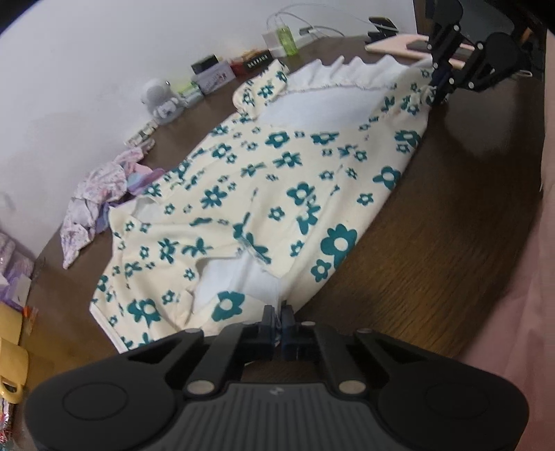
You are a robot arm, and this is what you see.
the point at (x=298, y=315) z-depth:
7 inches
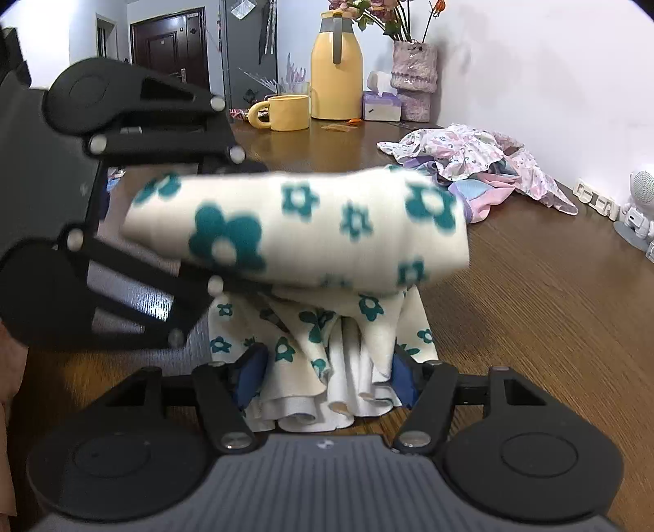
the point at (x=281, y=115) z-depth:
24 inches
